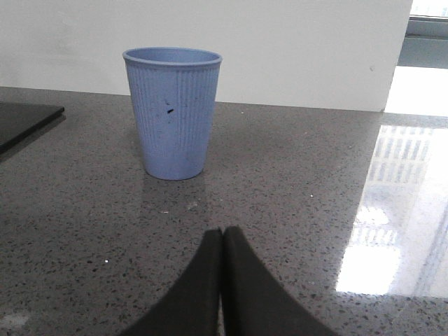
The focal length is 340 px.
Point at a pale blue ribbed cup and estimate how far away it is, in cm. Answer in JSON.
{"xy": [173, 80], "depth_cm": 26.2}
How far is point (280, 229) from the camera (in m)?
0.26
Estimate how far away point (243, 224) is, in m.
0.26
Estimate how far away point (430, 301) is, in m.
0.20
